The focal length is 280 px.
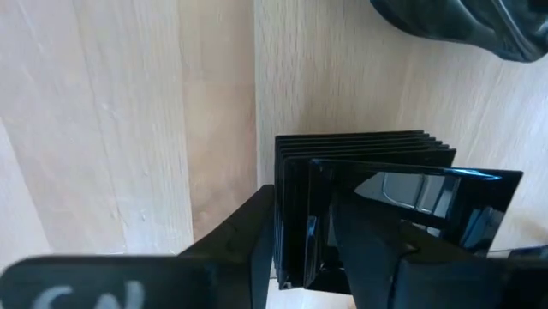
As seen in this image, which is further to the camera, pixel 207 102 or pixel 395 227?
pixel 207 102

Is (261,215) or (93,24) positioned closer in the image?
(261,215)

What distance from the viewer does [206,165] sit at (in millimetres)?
179

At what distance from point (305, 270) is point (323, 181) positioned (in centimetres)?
3.8

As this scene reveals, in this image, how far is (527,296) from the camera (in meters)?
0.034

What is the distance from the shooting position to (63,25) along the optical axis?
13.8cm

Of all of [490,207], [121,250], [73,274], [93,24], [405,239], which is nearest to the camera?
[73,274]

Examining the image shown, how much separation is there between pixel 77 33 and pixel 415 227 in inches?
6.80

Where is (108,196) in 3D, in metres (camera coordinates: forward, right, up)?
(0.181, -0.108, -0.029)

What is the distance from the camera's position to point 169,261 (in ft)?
0.113

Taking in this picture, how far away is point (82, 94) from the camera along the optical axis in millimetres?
153

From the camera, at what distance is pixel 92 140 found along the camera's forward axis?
0.165 m

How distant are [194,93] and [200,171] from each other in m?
0.050

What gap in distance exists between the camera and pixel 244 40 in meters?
0.148

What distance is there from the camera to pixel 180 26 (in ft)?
0.472

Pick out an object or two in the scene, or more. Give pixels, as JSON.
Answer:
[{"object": "square plate", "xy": [411, 206]}]

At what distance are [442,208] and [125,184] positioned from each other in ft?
0.577

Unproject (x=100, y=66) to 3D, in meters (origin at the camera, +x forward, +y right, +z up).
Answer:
(0.148, -0.092, 0.046)
